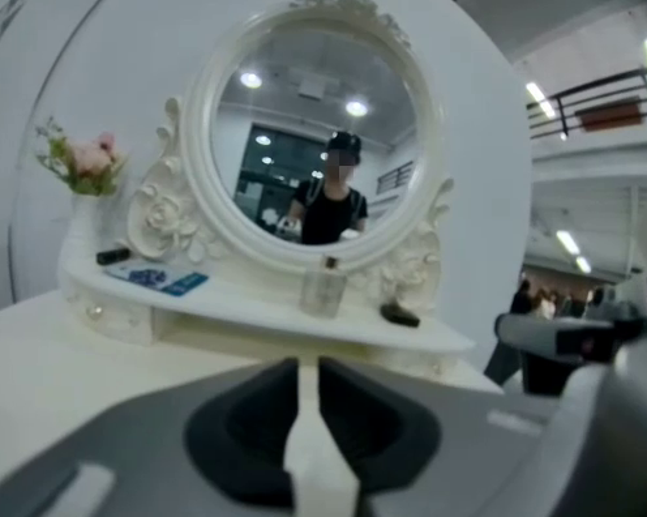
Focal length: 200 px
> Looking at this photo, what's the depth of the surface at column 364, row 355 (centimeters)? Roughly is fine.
36 centimeters.
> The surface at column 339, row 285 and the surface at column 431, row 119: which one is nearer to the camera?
The surface at column 339, row 285.
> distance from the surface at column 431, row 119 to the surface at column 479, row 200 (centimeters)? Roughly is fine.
28 centimeters.
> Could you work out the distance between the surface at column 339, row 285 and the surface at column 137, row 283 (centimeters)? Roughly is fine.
29 centimeters.
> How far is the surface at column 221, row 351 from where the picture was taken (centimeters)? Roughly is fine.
27 centimeters.
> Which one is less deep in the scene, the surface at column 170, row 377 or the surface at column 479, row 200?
The surface at column 170, row 377.
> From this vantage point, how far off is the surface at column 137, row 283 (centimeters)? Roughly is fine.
20 centimeters.
